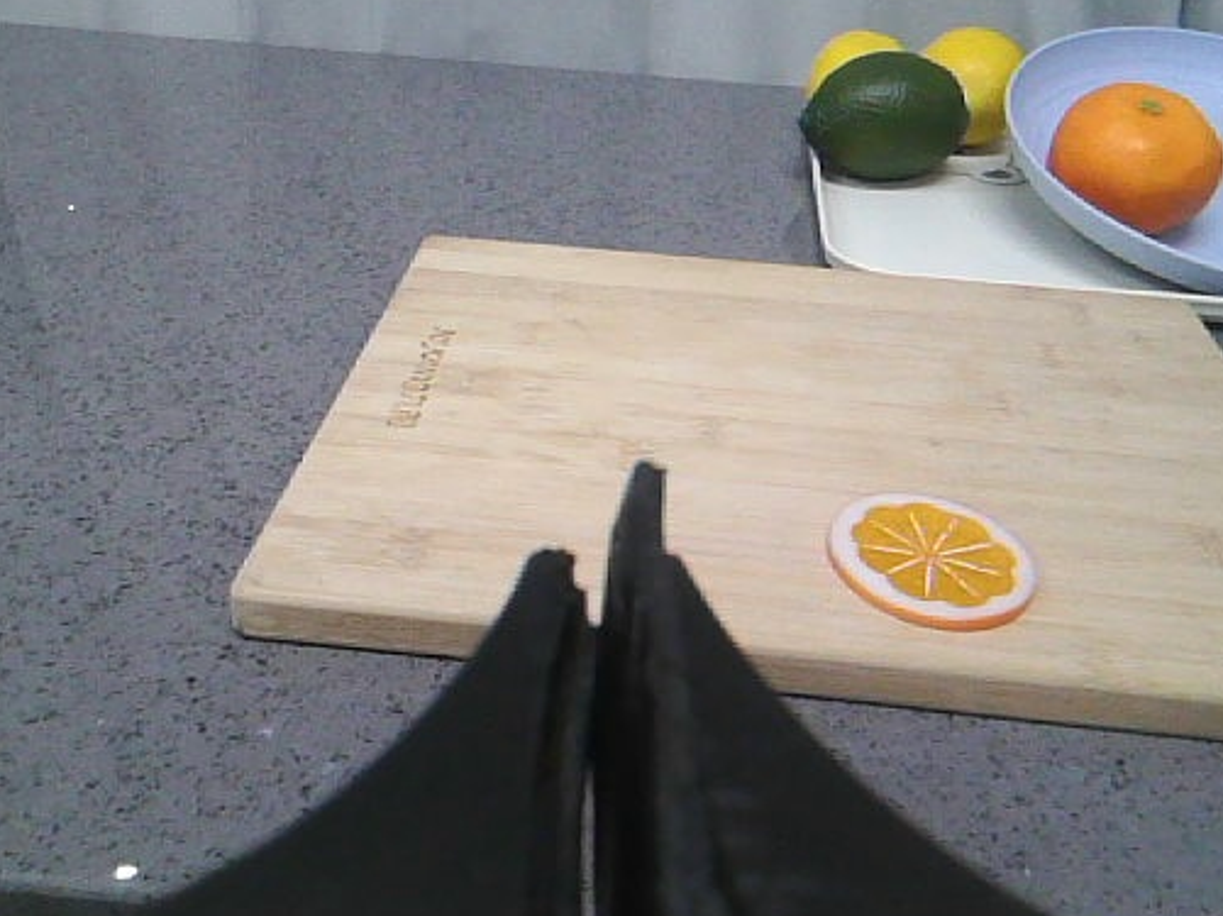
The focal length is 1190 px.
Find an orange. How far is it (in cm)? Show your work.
Location: (1133, 150)
Endpoints: (1071, 108), (1212, 196)
Size in the image = sqrt((1212 - 1071)^2 + (196 - 108)^2) = 166 px
Physical size: about 7.7 cm
Depth = focal length * physical size / size in the image = 1190 * 7.7 / 166 = 55.2 cm
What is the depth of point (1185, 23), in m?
0.766
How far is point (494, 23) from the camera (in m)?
0.799
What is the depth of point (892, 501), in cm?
36.7
